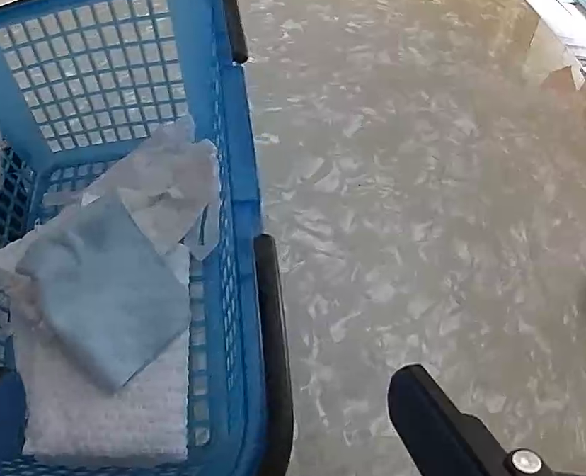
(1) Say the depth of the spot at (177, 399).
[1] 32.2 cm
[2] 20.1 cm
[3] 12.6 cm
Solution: [2] 20.1 cm
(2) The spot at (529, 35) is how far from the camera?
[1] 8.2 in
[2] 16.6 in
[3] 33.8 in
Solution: [2] 16.6 in
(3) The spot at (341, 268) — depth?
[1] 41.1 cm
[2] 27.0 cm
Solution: [2] 27.0 cm
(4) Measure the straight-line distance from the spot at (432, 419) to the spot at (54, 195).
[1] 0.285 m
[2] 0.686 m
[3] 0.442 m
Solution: [1] 0.285 m
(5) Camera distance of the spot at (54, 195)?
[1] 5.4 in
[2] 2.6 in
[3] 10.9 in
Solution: [3] 10.9 in
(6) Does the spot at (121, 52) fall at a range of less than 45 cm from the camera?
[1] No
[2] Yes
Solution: [2] Yes
